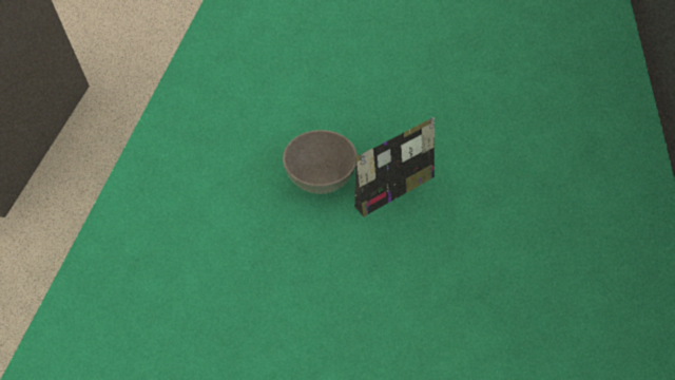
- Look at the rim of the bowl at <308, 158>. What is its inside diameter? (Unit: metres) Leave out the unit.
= 0.120
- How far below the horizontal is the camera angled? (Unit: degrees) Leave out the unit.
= 52
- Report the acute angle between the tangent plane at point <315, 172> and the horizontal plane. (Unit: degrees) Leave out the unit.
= 0
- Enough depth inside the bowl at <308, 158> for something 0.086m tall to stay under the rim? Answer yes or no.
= no
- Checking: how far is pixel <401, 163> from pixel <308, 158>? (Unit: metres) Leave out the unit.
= 0.179
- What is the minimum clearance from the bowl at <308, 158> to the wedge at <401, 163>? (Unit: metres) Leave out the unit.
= 0.023
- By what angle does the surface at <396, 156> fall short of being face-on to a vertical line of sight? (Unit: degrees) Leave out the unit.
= 79
